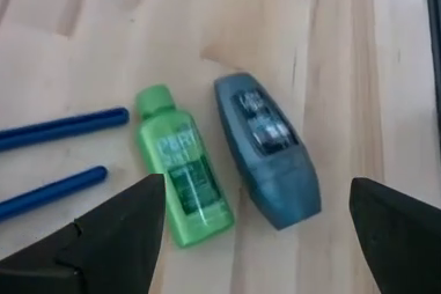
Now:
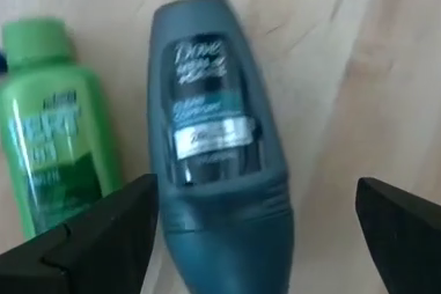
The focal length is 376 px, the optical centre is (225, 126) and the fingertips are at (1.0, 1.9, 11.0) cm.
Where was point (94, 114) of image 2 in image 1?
[199, 134]
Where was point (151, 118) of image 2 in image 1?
[231, 132]
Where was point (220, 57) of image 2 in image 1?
[260, 99]
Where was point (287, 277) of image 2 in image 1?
[320, 197]
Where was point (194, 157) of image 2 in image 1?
[269, 142]
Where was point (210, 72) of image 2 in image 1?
[260, 105]
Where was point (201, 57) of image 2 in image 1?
[254, 98]
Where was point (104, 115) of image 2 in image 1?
[201, 136]
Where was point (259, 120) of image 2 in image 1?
[288, 125]
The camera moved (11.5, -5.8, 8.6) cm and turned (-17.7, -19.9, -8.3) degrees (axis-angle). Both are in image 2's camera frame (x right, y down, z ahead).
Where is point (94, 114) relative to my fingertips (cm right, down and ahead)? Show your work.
Same point in image 1: (199, 134)
Lens distortion: small
Corrected for the turn = (199, 134) rotated by (17.7, 19.9, 8.3) degrees = (343, 18)
Shift in x = 343 - 94 = 249 px
Pixels from centre = 343 - 225 = 118 px
Depth = (focal length · move right - pixels from centre · move ahead) / shift = (376 · 11.5 - 118 · 8.6) / 249 = (4324 - 1014.8) / 249 = 3309.2 / 249 = 13.3 cm
Right of the camera = (x - centre x) · depth / focal length = (94 - 225) · 13.3 / 376 = -4.6 cm
Down from the camera = (y - centre y) · depth / focal length = (114 - 126) · 13.3 / 376 = -0.4 cm
From the fingertips = (right, down, depth) - fingertips = (-4.6, -0.4, 13.3) - (1.0, 1.9, 11.0) = (-5.6, -2.3, 2.3) cm
Between the fingers? no
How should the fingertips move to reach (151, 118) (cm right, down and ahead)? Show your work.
Same point in image 1: (231, 132)
Lens distortion: small
Corrected for the turn = (231, 132) rotated by (17.7, 19.9, 8.3) degrees = (380, 19)
Shift in x = 380 - 151 = 229 px
Pixels from centre = 380 - 225 = 155 px
Depth = (focal length · move right - pixels from centre · move ahead) / shift = (376 · 11.5 - 155 · 8.6) / 229 = (4324 - 1333) / 229 = 2991 / 229 = 13.1 cm
Right of the camera = (x - centre x) · depth / focal length = (151 - 225) · 13.1 / 376 = -2.6 cm
Down from the camera = (y - centre y) · depth / focal length = (118 - 126) · 13.1 / 376 = -0.3 cm
From the fingertips = (right, down, depth) - fingertips = (-2.6, -0.3, 13.1) - (1.0, 1.9, 11.0) = (-3.6, -2.2, 2.1) cm
Between the fingers? no
